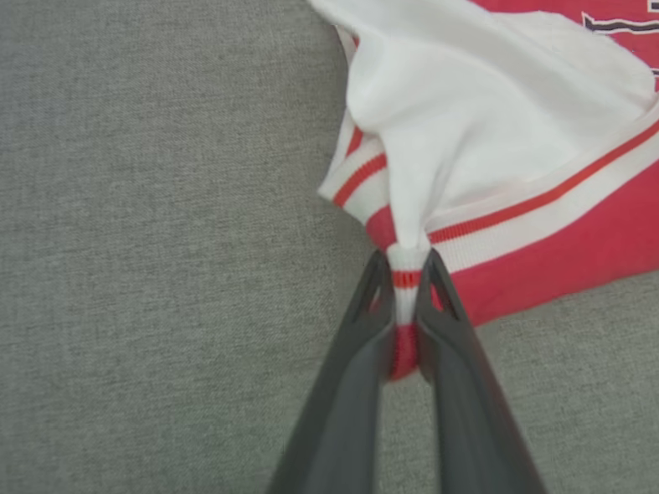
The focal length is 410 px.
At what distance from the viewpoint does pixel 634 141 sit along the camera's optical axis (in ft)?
0.432

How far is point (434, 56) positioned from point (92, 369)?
15.5cm

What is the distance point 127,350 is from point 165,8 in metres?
0.145

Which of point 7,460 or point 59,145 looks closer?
point 7,460

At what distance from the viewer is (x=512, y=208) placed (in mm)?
121

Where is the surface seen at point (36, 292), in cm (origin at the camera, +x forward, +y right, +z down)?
(15.5, -10.1, 1.6)

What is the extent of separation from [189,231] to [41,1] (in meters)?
0.133

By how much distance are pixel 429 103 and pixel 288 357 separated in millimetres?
98

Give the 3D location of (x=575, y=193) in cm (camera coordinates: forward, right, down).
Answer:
(12.7, 8.3, -1.8)

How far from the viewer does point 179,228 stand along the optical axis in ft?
0.519

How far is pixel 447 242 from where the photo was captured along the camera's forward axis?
4.63 inches

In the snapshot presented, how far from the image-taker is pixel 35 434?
5.70 inches

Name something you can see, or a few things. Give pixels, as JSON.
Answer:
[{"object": "pinched cloth", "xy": [404, 280]}]

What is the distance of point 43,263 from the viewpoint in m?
0.157

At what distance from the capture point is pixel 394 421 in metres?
0.141

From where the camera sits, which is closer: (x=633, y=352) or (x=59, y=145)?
(x=633, y=352)

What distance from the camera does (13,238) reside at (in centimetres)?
16.0
